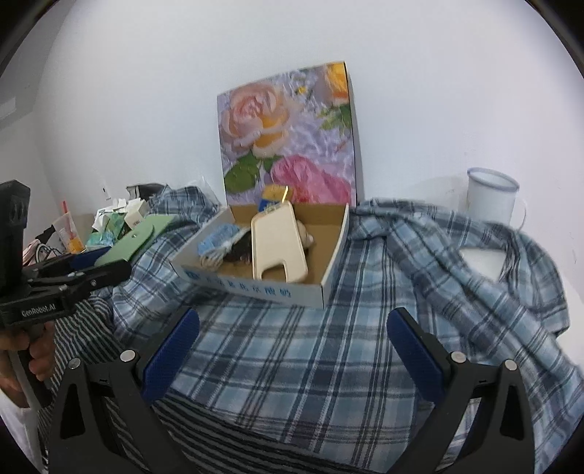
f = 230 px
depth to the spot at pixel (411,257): 25 cm.
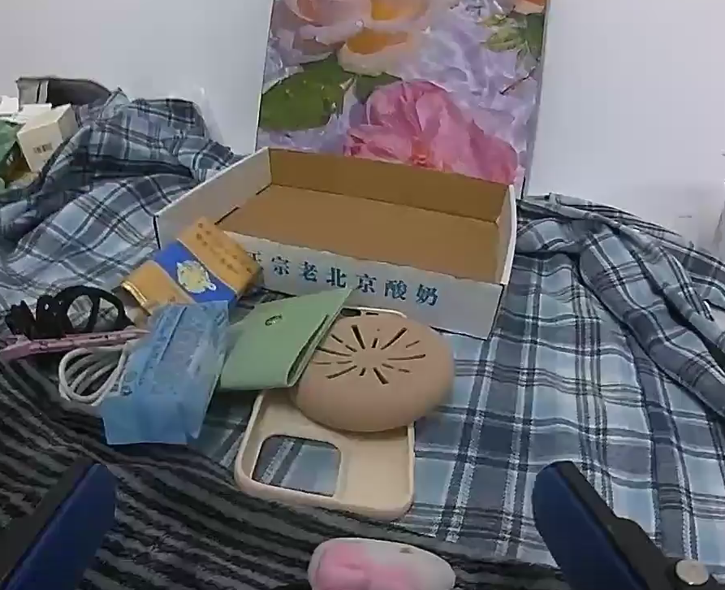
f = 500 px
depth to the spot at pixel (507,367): 27 cm.
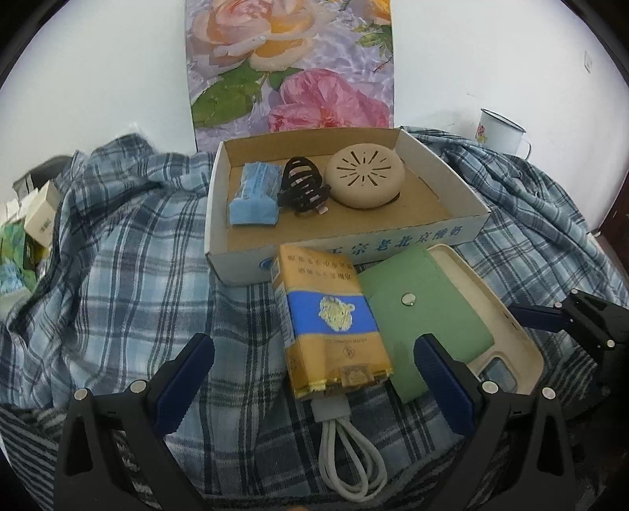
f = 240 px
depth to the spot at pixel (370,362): 12 cm.
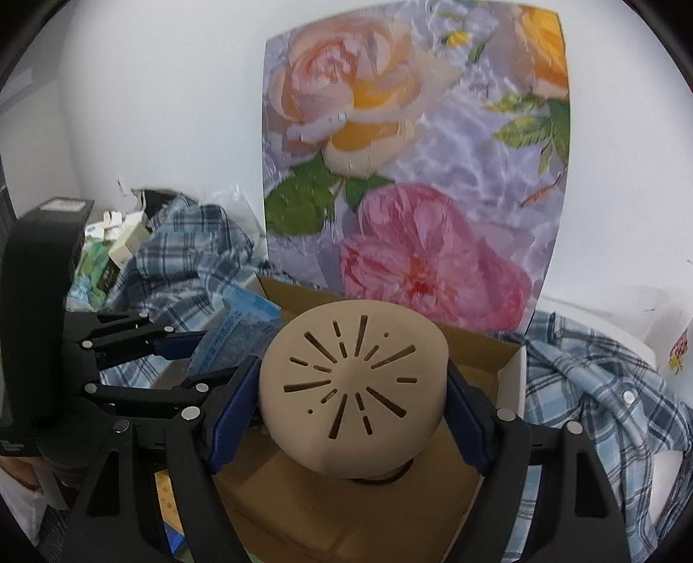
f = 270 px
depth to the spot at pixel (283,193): 27 cm.
